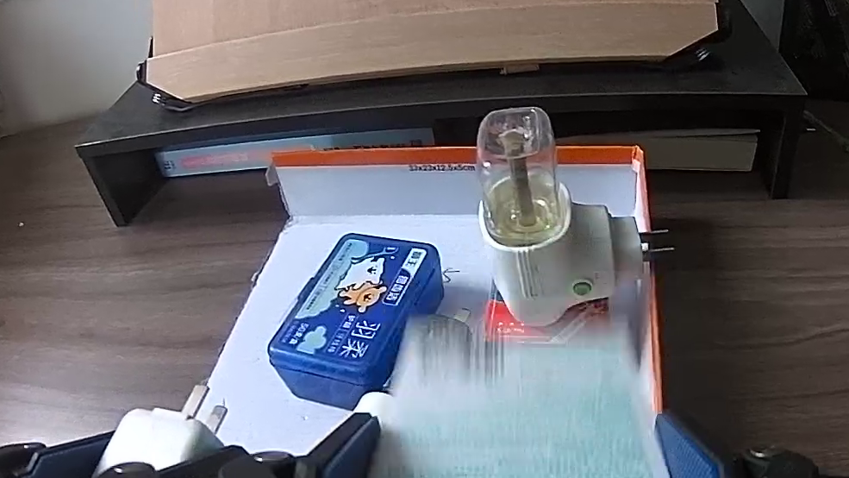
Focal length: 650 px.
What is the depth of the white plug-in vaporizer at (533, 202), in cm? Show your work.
True size: about 9.0 cm
Edges: (482, 120), (595, 300)
Size in pixels = sqrt((595 - 482)^2 + (300 - 120)^2) = 213 px
Depth = focal length * true size / size in pixels = 650 * 9.0 / 213 = 27.5 cm
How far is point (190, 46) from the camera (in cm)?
39.5
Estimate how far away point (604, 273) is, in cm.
27.3
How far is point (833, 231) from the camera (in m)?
0.367
